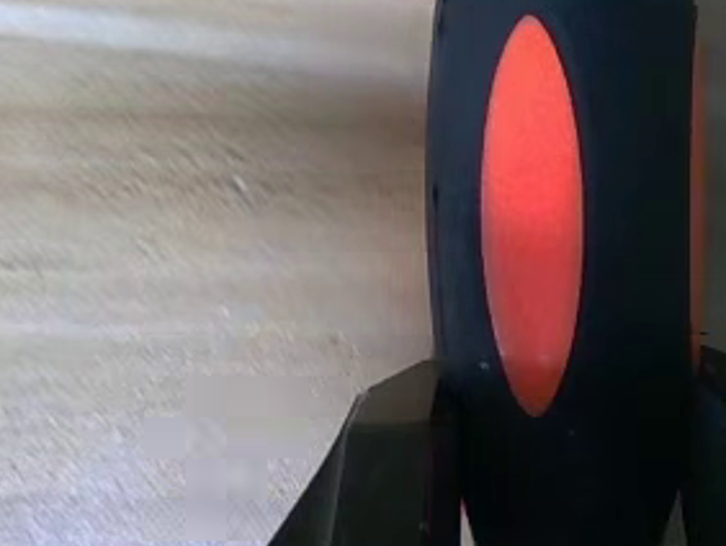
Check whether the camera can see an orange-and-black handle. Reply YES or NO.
YES

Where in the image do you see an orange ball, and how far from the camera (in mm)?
I don't see the orange ball anywhere in the frame.

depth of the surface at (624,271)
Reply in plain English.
Approximately 83 mm.

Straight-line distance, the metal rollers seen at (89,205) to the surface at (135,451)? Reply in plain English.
I'd need a view that shows the metal rollers, and this one doesn't.

